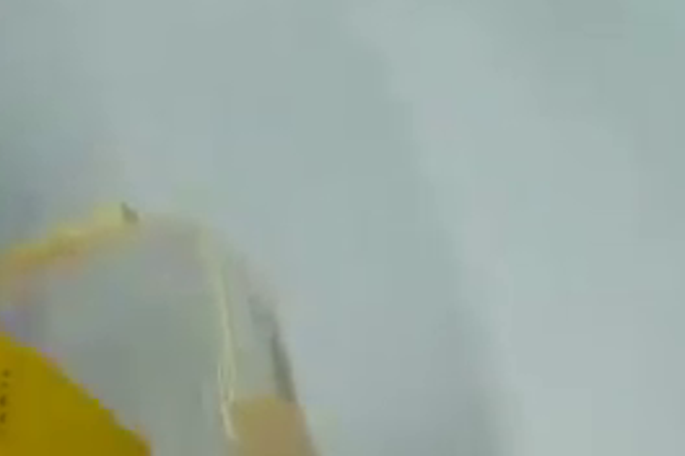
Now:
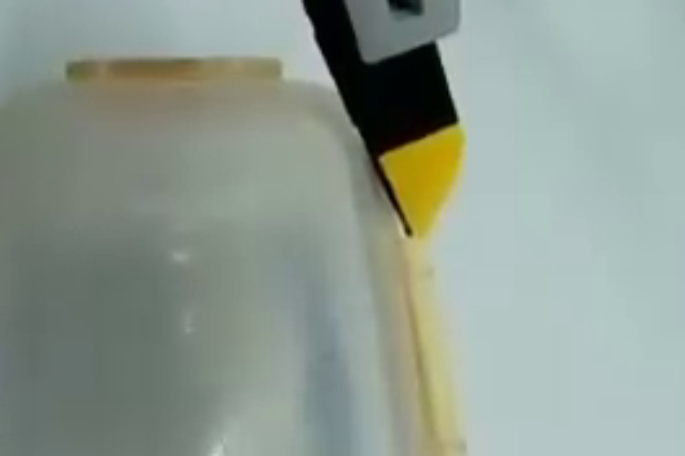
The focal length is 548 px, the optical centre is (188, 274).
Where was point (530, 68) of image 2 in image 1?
out of view
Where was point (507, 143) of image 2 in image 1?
[513, 115]
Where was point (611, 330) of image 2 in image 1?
[658, 334]
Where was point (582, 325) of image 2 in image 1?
[617, 337]
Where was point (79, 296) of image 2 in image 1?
hidden
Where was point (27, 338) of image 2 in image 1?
out of view
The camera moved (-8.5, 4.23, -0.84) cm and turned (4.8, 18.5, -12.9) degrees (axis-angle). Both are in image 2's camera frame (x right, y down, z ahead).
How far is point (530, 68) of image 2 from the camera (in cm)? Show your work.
In image 1: out of view, so can't triangulate
Depth ≈ 26.8 cm
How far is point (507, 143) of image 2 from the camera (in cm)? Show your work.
In image 1: (513, 115)
Lens distortion: too large to triangulate
Depth ≈ 23.8 cm
